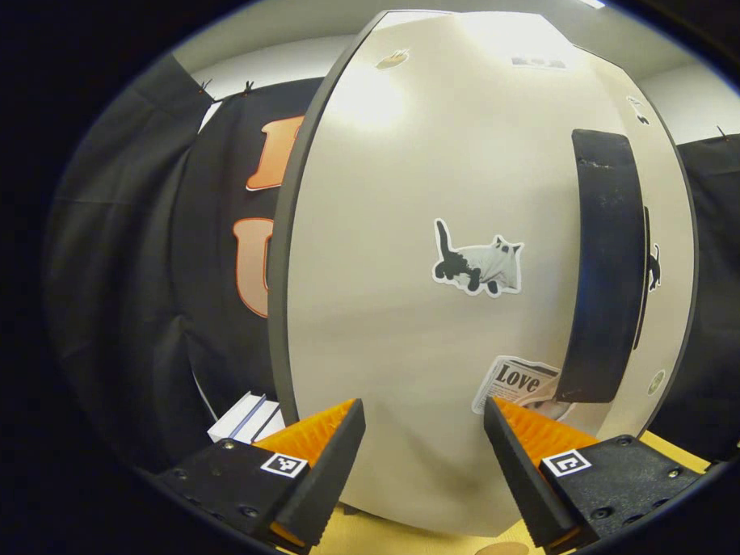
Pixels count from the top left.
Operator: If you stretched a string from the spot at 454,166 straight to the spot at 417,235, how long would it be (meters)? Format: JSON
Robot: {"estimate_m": 0.065}
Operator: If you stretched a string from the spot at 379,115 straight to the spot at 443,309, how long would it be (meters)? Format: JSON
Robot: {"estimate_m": 0.195}
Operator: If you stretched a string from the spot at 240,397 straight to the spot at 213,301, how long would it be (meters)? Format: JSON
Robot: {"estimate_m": 0.367}
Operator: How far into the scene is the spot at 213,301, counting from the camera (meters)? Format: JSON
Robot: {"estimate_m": 0.691}
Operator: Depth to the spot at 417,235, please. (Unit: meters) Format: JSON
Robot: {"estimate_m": 0.175}
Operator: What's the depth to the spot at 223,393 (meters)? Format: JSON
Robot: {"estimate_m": 0.701}
